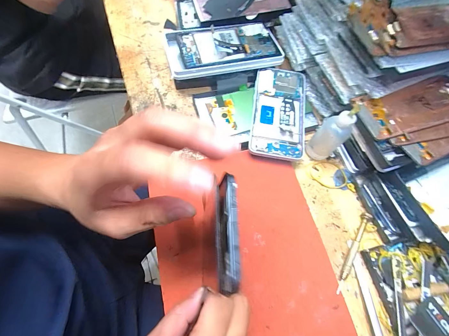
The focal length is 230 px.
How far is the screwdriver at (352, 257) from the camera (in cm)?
29.5
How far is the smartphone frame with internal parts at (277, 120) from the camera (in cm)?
35.7
